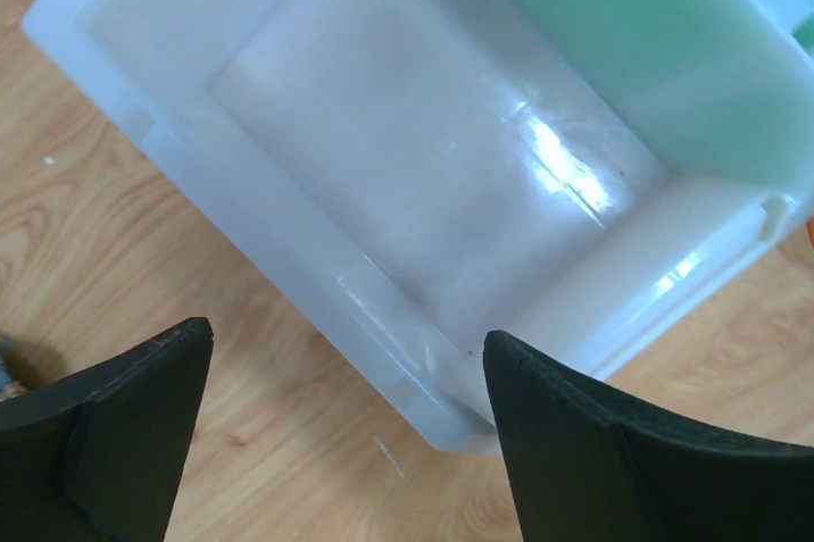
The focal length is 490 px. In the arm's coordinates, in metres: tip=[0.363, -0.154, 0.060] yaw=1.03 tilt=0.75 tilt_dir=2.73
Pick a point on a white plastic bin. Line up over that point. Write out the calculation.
White plastic bin: at (518, 164)
Where the gripper would land: (361, 306)
Offset right in the picture ≈ 0.057 m
Offset up in the picture ≈ 0.055 m
Picture right, in the arm's axes = (cos(yaw), sin(yaw)) = (cos(1.03), sin(1.03)) = (0.515, 0.857)
Picture up, in the arm's axes = (-sin(yaw), cos(yaw)) = (-0.857, 0.515)
Move = offset right * picture right + offset up * picture up = 0.057 * (0.515, 0.857) + 0.055 * (-0.857, 0.515) = (-0.018, 0.077) m
New position = tip + move = (0.363, -0.154) + (-0.018, 0.077) = (0.345, -0.077) m
Distance to move = sqrt((-0.018)^2 + 0.077^2) = 0.079 m
Already lined up (within 0.02 m)? 0.079 >= 0.02, so no
